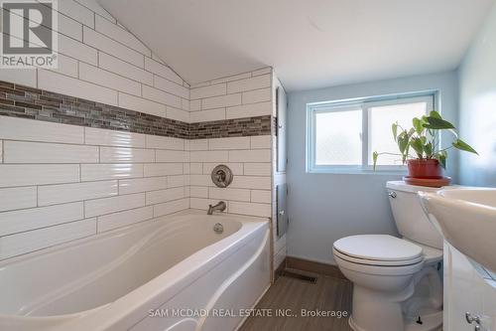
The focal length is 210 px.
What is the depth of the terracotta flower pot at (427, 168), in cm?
128.4
